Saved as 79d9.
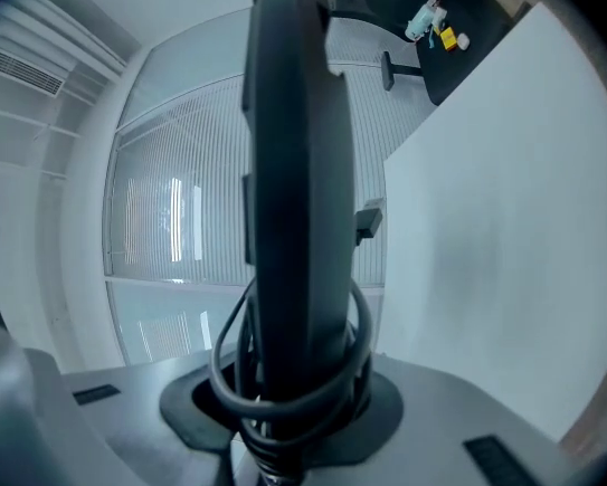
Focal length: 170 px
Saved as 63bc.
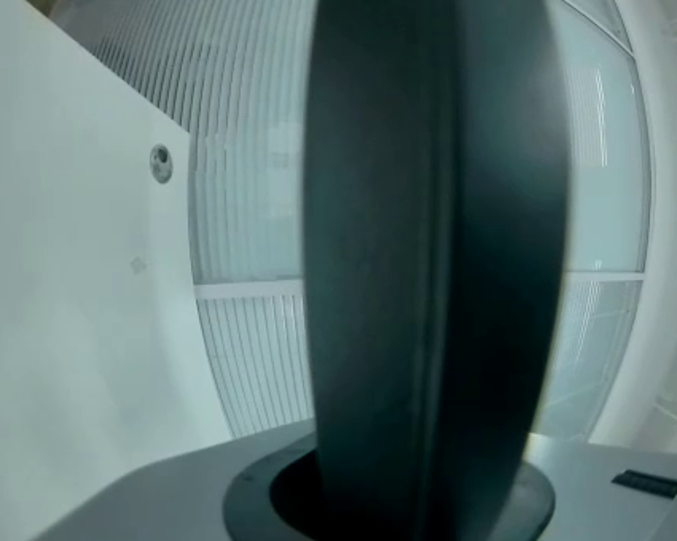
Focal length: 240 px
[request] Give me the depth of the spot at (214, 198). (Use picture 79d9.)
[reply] 63.4cm.
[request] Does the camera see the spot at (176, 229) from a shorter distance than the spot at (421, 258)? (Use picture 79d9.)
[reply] No.
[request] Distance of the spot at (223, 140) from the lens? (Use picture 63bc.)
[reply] 44.8cm.
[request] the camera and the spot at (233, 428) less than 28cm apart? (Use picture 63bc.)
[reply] No.
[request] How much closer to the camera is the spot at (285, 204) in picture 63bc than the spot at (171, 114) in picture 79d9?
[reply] 17.6cm.
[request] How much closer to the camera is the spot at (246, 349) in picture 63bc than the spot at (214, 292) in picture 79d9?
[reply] 12.2cm.
